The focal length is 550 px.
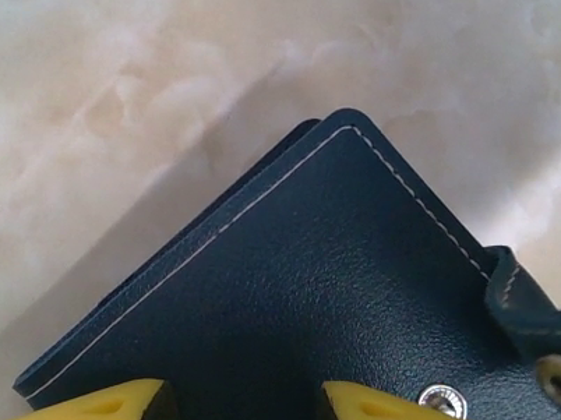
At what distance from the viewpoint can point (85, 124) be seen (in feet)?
0.354

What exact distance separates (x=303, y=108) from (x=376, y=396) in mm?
70

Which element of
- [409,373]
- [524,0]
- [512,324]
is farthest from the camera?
[524,0]

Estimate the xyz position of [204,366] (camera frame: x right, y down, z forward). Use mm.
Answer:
(-13, 27, 96)

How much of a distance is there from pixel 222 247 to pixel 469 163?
80 mm

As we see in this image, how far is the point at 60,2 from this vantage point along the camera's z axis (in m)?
0.111

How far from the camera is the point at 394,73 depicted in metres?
0.145

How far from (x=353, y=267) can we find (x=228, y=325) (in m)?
0.026

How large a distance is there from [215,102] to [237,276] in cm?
4.2

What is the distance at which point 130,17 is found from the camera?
0.383 feet

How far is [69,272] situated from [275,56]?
0.225ft

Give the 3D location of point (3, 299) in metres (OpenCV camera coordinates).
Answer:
(-0.050, 0.016, 0.095)

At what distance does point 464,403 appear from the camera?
0.345ft

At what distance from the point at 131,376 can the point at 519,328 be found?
6.1cm

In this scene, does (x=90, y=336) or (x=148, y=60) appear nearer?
(x=90, y=336)

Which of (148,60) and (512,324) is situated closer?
(512,324)

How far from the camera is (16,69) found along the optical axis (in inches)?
4.10

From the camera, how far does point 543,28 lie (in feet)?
0.571

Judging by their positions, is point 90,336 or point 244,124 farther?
point 244,124

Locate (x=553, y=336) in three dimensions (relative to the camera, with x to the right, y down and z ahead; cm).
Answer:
(3.6, 1.7, 7.5)

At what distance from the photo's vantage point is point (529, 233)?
0.502 ft

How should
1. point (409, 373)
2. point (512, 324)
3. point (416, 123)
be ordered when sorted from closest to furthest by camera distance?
point (512, 324)
point (409, 373)
point (416, 123)

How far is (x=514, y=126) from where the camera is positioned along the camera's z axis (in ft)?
0.522
